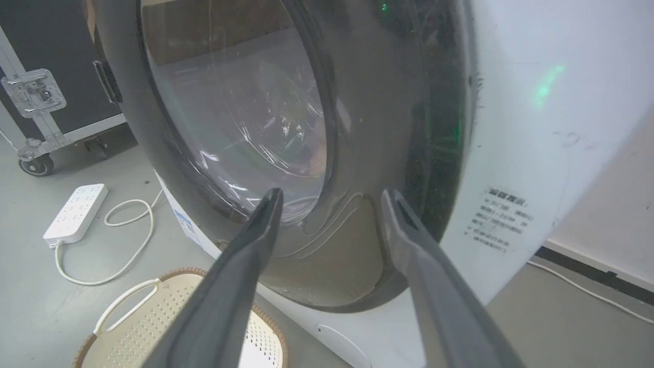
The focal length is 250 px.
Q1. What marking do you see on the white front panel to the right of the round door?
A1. I see a small block of dark printed text on the panel.

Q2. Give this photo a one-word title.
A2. Laundry

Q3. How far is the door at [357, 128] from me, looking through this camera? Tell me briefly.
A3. Close to 144 millimeters.

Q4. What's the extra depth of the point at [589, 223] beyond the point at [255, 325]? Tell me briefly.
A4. Roughly 119 millimeters farther from the camera.

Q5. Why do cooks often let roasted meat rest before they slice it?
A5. Resting helps the meat hold on to its juices, so less runs out when it's cut.

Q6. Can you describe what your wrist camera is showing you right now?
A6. I'm looking down at the front of a white appliance with a large round, dark-rimmed glass door, with my two gripper fingers in front of it. On the grey floor there's a light-coloured basket with a brown rim and a white power strip with a cord. A dark wheeled case stands at the upper left.

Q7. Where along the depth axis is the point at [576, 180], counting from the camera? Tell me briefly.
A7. The camera is 128 millimeters from the point at [576, 180].

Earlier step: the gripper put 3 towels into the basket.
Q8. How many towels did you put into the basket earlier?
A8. 3 towels

